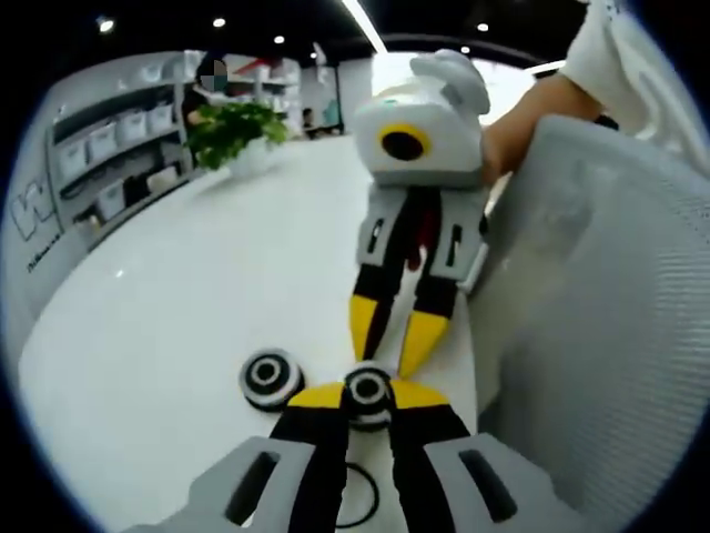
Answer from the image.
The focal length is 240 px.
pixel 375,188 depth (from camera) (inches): 6.5
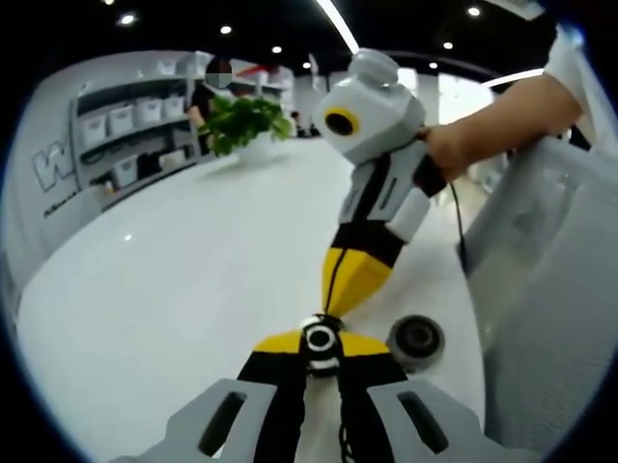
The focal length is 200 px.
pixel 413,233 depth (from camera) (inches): 4.4
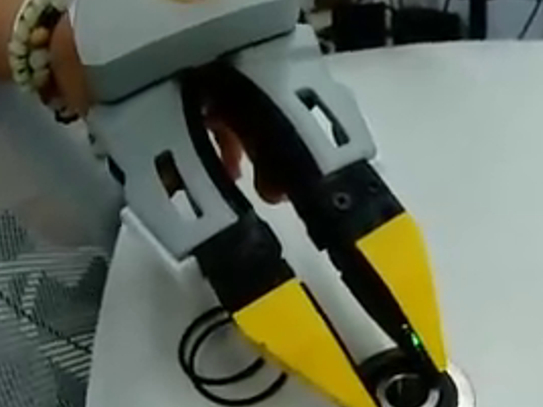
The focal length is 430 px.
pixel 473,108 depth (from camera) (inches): 13.1
